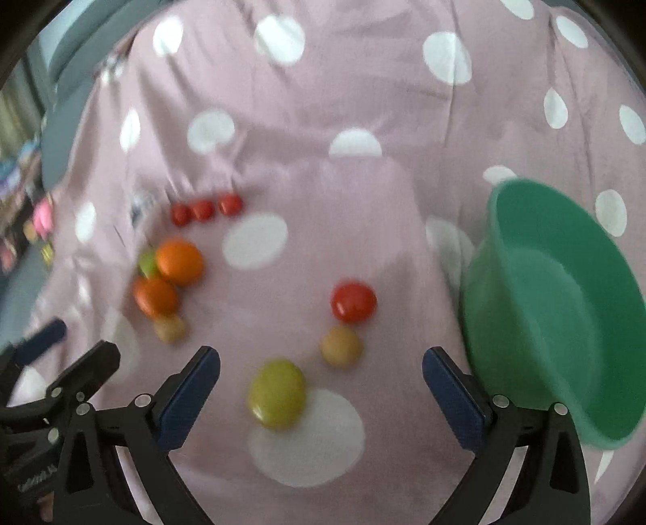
3D distance between the spot at x=351, y=188 and the spot at x=319, y=386 - 0.19 metres
the spot at x=122, y=389–the spot at x=177, y=332 distance - 0.08 metres
the spot at x=481, y=104 or the spot at x=177, y=332 nearer camera - The spot at x=177, y=332
the spot at x=290, y=341 depth (from camera) - 0.18 metres
true distance the spot at x=290, y=341 to the spot at x=481, y=104 - 0.35 metres
the spot at x=351, y=188 vs the spot at x=122, y=389 closest - The spot at x=122, y=389
